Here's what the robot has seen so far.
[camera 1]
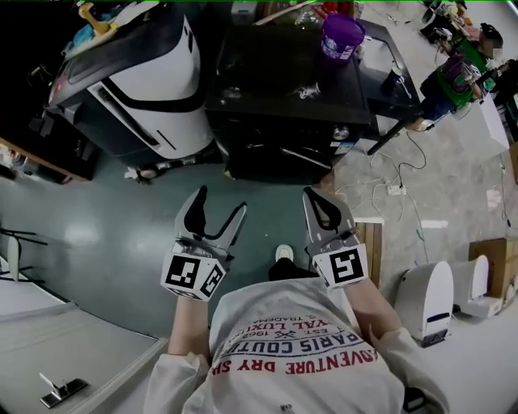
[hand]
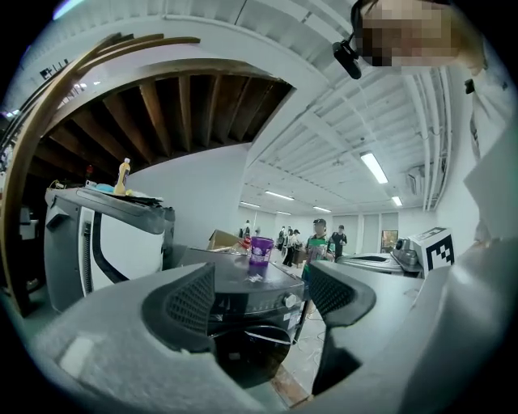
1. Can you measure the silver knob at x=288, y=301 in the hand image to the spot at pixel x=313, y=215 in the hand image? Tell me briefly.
That's roughly 5.08 m.
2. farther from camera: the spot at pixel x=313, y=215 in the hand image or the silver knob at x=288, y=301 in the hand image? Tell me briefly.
I think the spot at pixel x=313, y=215 in the hand image.
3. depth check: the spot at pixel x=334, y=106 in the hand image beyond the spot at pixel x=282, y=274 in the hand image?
Yes.
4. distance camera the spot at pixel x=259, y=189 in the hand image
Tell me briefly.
Roughly 4.58 m from the viewpoint.
